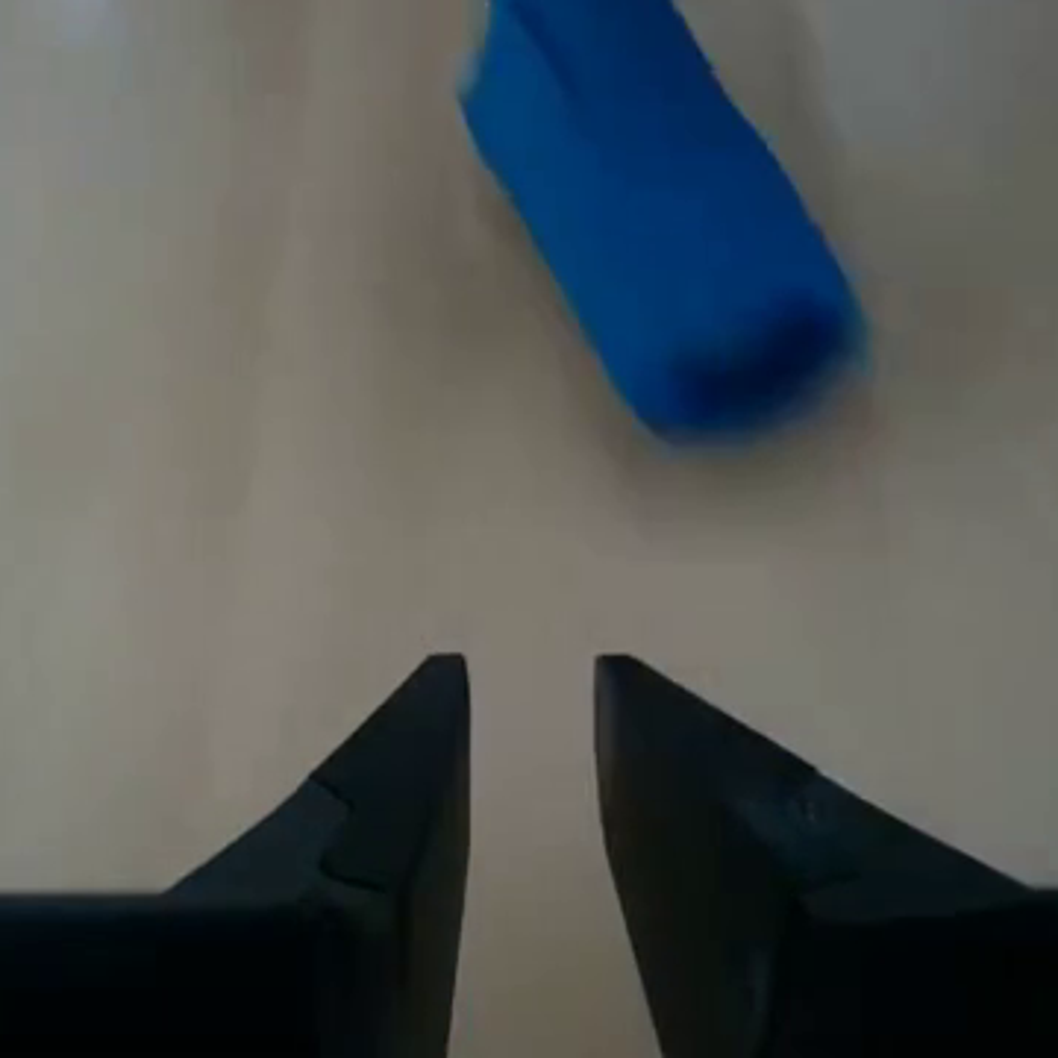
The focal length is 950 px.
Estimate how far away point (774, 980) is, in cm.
6.2
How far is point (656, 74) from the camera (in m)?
0.182
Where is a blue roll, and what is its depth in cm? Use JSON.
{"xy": [703, 280], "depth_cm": 16.5}
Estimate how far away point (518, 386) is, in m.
0.203
